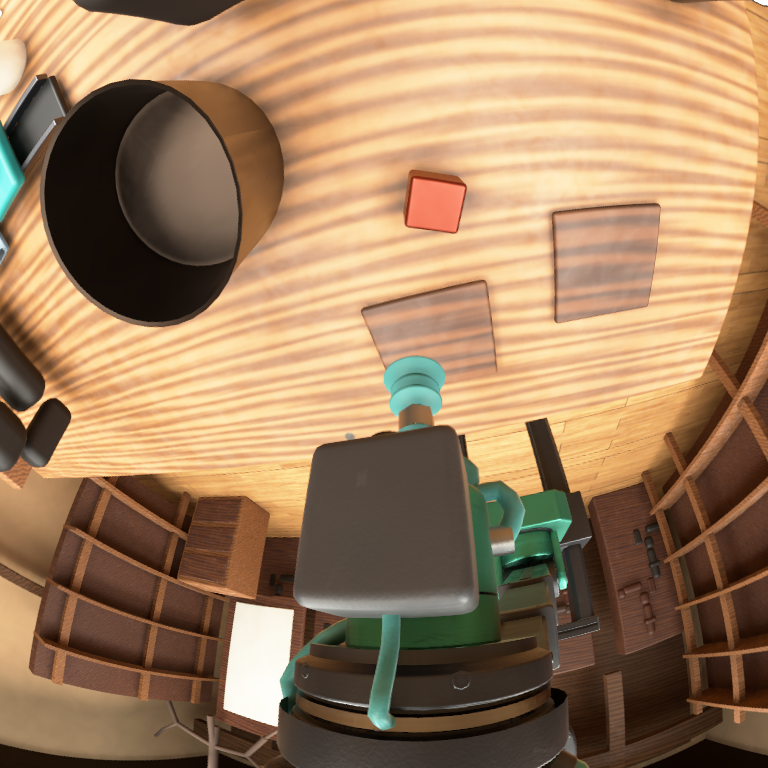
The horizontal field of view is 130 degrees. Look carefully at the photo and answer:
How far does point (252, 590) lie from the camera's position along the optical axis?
8.497 feet

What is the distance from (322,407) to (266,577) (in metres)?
3.890

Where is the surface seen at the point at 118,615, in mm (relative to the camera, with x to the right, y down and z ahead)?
(-2305, 2010, 1777)

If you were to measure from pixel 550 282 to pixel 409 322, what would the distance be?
214 millimetres

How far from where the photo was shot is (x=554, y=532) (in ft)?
2.430

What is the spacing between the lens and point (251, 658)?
7.572 ft

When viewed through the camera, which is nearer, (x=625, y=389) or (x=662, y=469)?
(x=625, y=389)

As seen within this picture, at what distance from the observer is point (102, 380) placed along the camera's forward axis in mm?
589

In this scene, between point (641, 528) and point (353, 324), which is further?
point (641, 528)

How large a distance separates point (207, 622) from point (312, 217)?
402.8 centimetres

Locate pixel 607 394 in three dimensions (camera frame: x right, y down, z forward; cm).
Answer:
(46.1, 2.2, 59.1)

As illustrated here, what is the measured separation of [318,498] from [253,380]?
565mm

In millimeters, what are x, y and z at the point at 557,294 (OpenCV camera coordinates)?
(248, -128, 427)

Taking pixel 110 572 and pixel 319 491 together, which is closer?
pixel 319 491

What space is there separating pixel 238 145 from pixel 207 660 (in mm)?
4325

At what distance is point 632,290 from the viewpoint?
0.406 meters

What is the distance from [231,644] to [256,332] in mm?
3585

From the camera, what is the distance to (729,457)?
4.910 ft

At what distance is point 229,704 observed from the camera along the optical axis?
195.2 centimetres

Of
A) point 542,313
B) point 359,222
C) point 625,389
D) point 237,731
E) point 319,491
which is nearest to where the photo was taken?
point 319,491

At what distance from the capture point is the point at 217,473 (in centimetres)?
266.6

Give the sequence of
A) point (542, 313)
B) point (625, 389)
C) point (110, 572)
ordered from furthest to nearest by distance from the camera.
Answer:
1. point (110, 572)
2. point (625, 389)
3. point (542, 313)

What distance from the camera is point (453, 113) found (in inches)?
10.93
